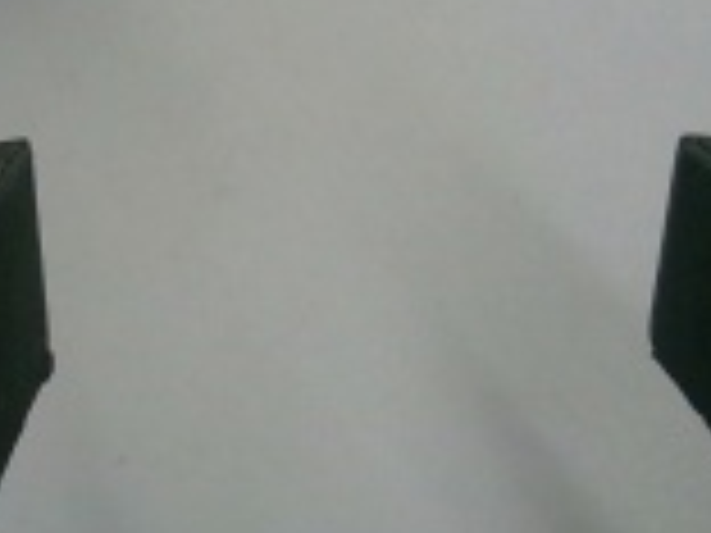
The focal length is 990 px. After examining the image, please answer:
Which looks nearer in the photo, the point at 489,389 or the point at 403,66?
the point at 489,389

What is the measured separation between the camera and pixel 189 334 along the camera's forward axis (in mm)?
195

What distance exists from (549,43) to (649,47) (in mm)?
20

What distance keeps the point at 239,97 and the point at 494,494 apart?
11.0 cm

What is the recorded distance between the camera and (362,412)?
176 mm

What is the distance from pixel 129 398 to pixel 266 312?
3.1 cm

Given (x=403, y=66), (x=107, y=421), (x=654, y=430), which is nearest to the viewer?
(x=654, y=430)

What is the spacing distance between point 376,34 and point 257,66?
0.029 m

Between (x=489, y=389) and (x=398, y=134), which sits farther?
(x=398, y=134)

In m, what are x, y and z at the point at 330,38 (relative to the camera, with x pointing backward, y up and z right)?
(-0.226, 0.052, -0.006)

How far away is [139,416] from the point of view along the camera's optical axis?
18.8 centimetres

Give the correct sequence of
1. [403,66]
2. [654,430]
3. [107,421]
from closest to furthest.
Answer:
1. [654,430]
2. [107,421]
3. [403,66]

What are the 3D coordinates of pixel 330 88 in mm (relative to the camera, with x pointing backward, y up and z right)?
(-218, 39, -6)

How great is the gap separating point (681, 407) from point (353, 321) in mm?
59

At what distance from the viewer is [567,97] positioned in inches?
7.84

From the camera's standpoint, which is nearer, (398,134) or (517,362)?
(517,362)

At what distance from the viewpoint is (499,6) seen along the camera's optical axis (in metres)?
0.217

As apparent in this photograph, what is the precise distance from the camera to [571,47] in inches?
8.08

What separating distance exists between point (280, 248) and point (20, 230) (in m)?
0.104

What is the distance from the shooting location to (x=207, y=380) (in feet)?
0.618

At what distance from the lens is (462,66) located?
0.211 meters

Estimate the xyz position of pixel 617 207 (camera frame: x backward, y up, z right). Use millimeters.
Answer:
(-183, 11, 47)

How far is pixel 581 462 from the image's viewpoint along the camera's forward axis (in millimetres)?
161
